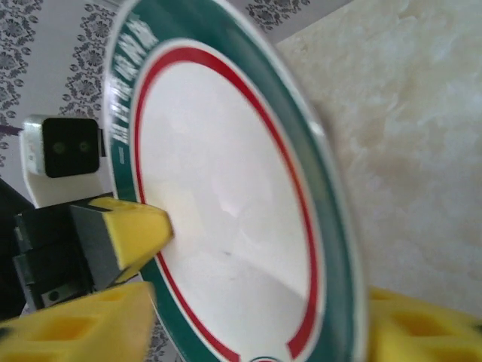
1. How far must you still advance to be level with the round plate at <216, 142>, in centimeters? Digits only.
3.5
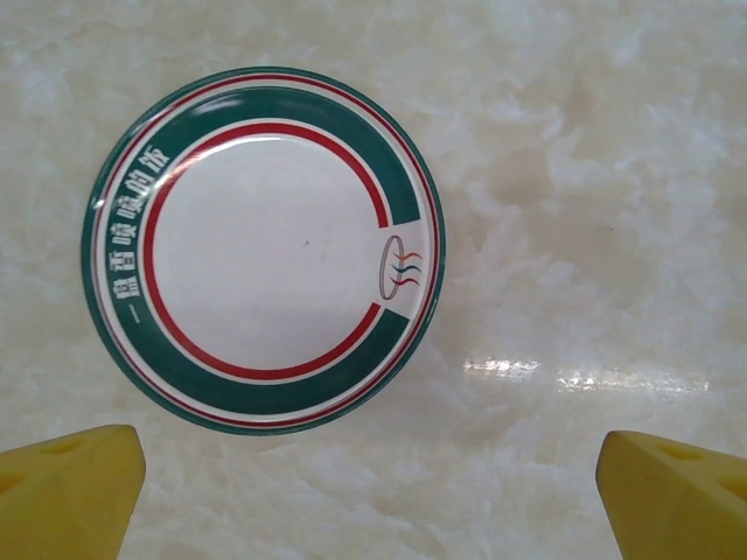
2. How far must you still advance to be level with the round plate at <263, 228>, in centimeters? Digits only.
18.6
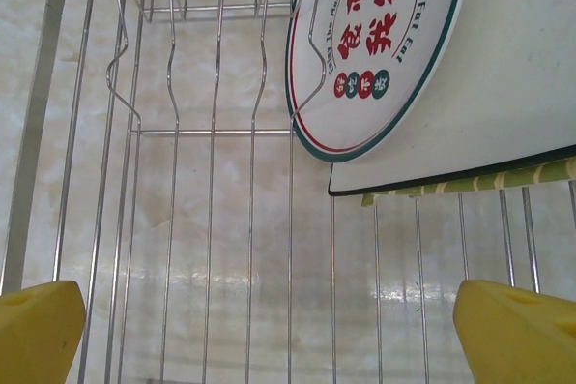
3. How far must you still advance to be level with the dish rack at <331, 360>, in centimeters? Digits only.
11.5
